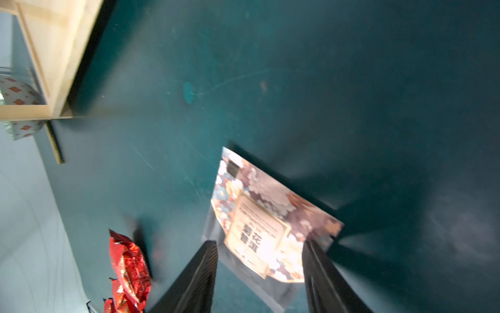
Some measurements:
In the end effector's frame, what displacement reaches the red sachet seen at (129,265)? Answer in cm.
15.6 cm left, 12.5 cm down, 7.1 cm forward
